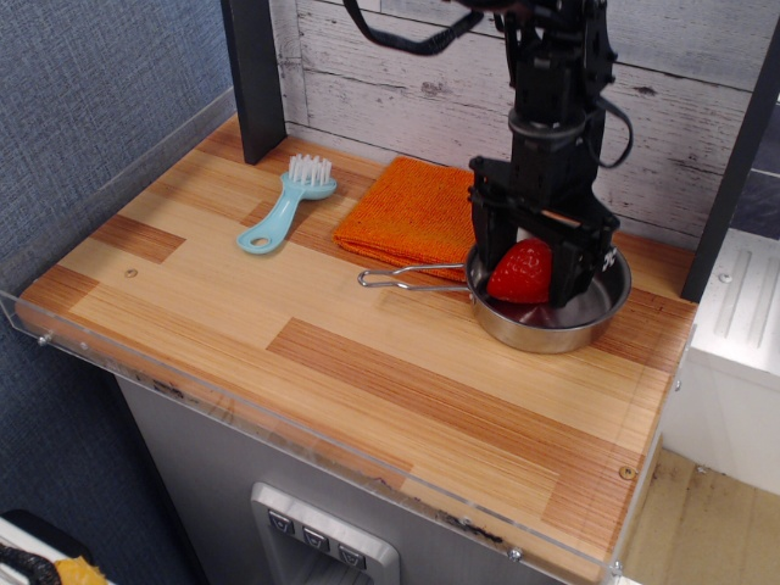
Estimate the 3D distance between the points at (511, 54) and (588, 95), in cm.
4.4
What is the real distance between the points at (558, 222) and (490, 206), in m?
0.042
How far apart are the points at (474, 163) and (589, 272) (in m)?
0.094
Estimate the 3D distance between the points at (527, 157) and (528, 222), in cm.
4.6
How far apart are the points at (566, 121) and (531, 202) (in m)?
0.051
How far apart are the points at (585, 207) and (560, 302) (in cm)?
6.0
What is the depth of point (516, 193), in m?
0.420
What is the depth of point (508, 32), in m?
0.367
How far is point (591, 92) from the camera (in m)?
0.374
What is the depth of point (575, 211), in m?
0.402
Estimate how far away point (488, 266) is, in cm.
47.0
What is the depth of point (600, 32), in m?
0.356
